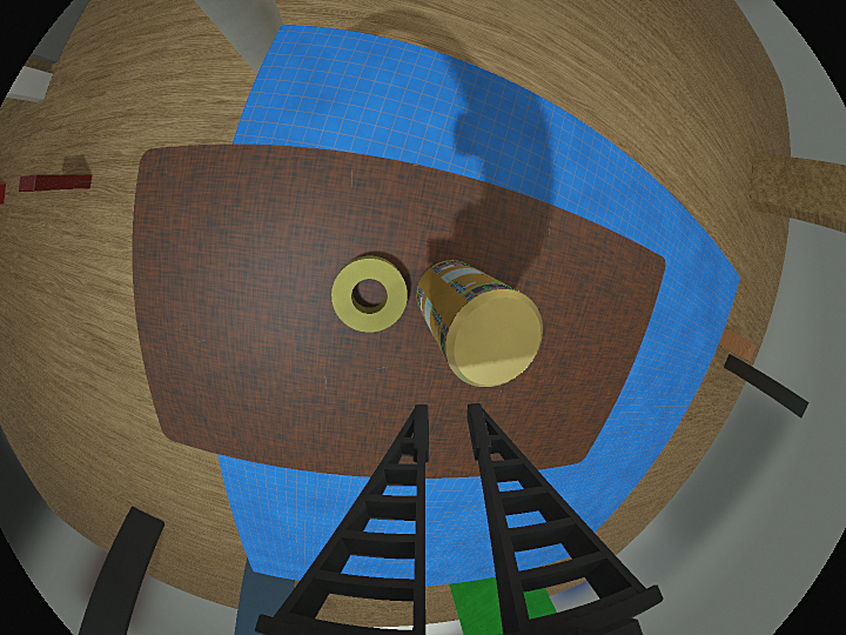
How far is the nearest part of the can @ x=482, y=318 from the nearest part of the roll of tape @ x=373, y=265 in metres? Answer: 0.010
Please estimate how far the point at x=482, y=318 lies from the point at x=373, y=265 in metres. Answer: 0.120
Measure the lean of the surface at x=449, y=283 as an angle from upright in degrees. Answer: 0
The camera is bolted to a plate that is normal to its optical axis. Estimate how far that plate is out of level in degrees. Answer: 22
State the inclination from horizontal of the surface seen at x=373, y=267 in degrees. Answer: 0
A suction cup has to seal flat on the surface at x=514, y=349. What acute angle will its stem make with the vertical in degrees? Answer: 0
